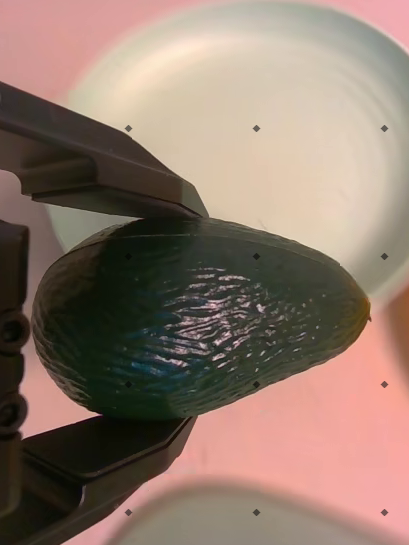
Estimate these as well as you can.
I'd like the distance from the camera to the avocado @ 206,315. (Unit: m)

Approx. 0.090 m

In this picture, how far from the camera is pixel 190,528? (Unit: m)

Approx. 0.153 m

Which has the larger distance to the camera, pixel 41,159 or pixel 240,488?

Pixel 240,488

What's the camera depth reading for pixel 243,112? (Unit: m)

Approx. 0.222 m

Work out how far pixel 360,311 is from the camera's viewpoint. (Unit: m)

Approx. 0.105 m

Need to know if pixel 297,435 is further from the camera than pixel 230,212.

Nope

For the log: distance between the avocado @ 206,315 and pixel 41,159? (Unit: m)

Approx. 0.047 m

